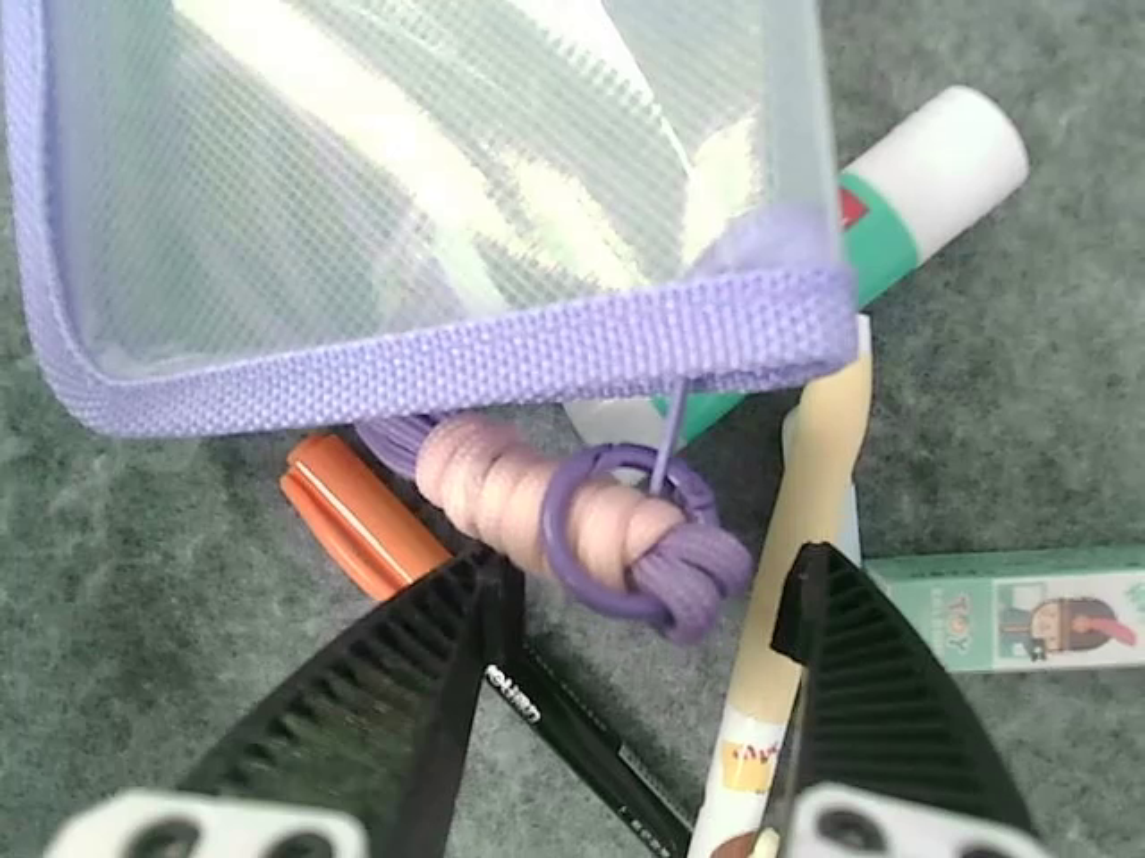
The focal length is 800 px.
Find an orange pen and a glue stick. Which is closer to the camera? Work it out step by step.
Orange pen: at (360, 510), depth ≈ 14.2 cm
Glue stick: at (931, 179), depth ≈ 12.2 cm
Comparison: 12.2 < 14.2
Answer: glue stick
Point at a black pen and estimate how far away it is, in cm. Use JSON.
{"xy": [582, 753], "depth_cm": 14.7}
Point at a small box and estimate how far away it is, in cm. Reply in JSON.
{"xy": [1002, 610], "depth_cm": 13.1}
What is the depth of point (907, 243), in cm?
12.4
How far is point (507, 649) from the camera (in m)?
0.12
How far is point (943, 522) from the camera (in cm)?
14.4
